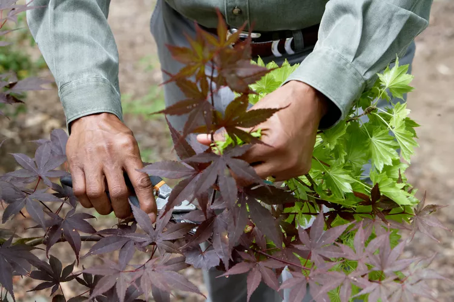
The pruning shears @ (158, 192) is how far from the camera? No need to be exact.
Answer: Roughly 87 centimeters.
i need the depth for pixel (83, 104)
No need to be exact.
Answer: Roughly 88 centimeters.
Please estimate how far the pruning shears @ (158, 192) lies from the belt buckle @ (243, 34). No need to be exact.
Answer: Roughly 31 centimeters.
